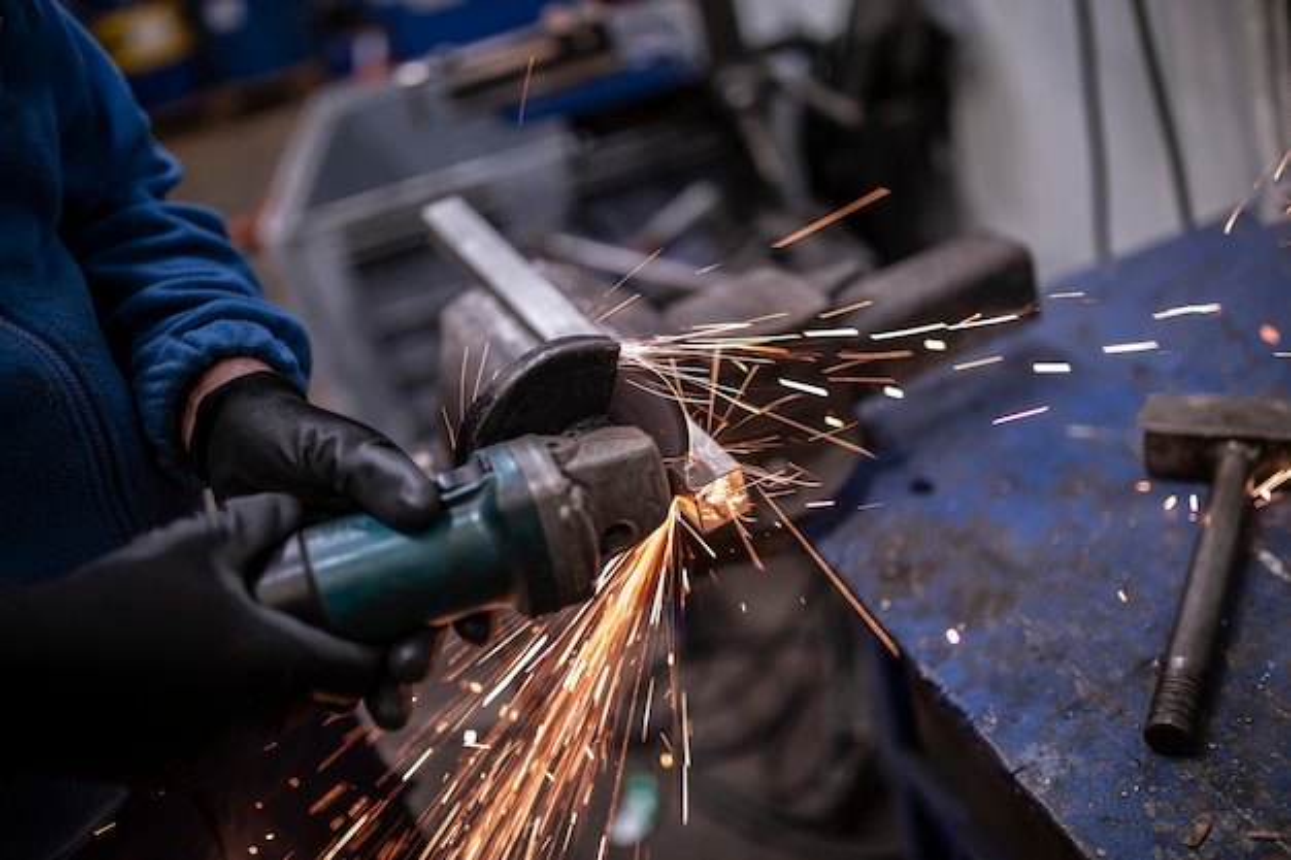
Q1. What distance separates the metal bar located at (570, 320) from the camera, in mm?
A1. 1115 millimeters

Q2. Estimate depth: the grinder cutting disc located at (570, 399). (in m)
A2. 0.939 meters

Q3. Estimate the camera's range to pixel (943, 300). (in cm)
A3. 118.8 centimeters

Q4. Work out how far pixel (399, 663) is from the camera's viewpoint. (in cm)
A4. 85.3 centimeters

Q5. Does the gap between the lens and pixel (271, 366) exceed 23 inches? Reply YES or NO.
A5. YES

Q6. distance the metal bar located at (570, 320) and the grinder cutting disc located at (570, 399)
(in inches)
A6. 7.2 inches

